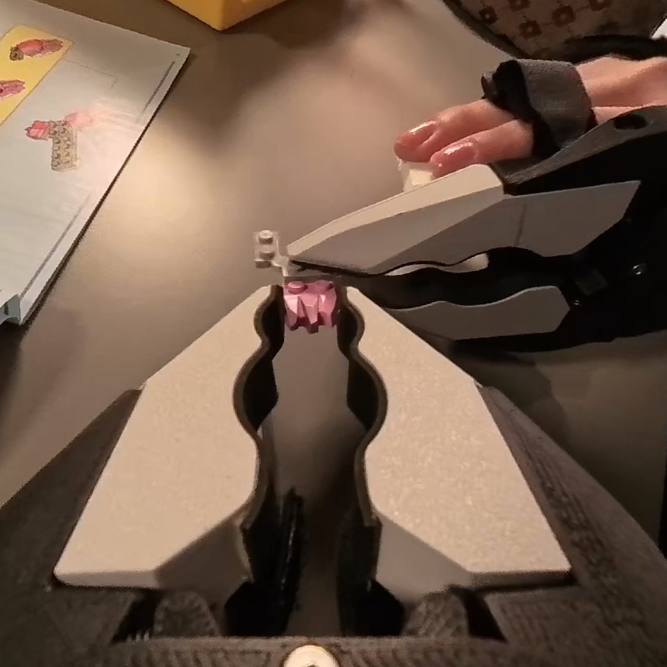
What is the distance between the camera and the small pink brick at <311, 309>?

14.5 centimetres.

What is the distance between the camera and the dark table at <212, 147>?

24.6 centimetres.

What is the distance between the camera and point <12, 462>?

14.3 centimetres.

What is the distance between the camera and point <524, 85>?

15.2 centimetres.

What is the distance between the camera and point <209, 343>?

10.7 centimetres.

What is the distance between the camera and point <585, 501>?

7.5 centimetres.

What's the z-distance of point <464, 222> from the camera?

14.4 centimetres.

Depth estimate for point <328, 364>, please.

19.4 centimetres.

